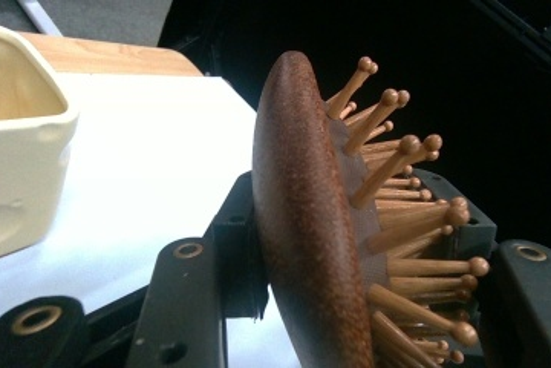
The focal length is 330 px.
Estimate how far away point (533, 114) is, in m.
0.860
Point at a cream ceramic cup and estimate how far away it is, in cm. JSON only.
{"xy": [11, 210], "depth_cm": 17.5}
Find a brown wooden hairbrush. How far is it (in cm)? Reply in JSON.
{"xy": [345, 270], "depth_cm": 5.9}
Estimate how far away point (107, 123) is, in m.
0.325
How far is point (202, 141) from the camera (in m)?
0.387
